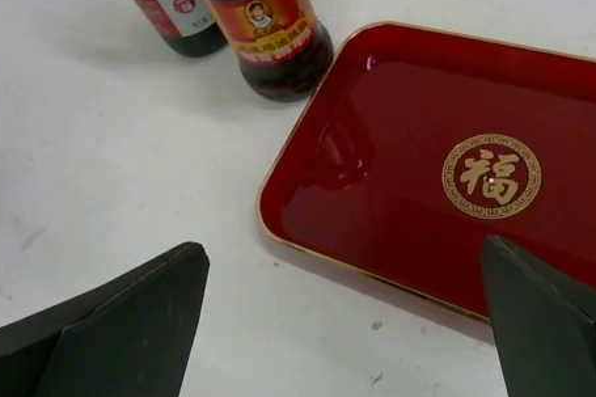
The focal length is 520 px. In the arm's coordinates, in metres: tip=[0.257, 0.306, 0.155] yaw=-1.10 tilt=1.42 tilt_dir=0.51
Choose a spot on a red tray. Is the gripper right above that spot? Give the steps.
Red tray: pixel (438, 140)
Where the gripper would land: (411, 356)
Offset right in the image ≈ 0.025 m
Offset up in the image ≈ 0.125 m
Image right, in the arm's axes = (cos(yaw), sin(yaw)) = (cos(-1.10), sin(-1.10)) = (0.454, -0.891)
Image up, in the arm's axes = (-sin(yaw), cos(yaw)) = (0.891, 0.454)
Move = offset right * image right + offset up * image up = 0.025 * (0.454, -0.891) + 0.125 * (0.891, 0.454) = (0.123, 0.034) m
Target = tip + move = (0.257, 0.306) + (0.123, 0.034) = (0.380, 0.340) m
Length of the move = sqrt(0.123^2 + 0.034^2) = 0.128 m
Lined up (within 0.02 m)? 0.128 >= 0.02, so no
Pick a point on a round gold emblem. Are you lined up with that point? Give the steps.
Round gold emblem: pixel (490, 172)
Where the gripper would land: (411, 356)
Offset right in the image ≈ 0.053 m
Offset up in the image ≈ 0.099 m
Image right, in the arm's axes = (cos(yaw), sin(yaw)) = (cos(-1.10), sin(-1.10)) = (0.454, -0.891)
Image up, in the arm's axes = (-sin(yaw), cos(yaw)) = (0.891, 0.454)
Move = offset right * image right + offset up * image up = 0.053 * (0.454, -0.891) + 0.099 * (0.891, 0.454) = (0.112, -0.002) m
Target = tip + move = (0.257, 0.306) + (0.112, -0.002) = (0.369, 0.304) m
Length of the move = sqrt(0.112^2 + (-0.002)^2) = 0.112 m
Lined up (within 0.02 m)? 0.112 >= 0.02, so no
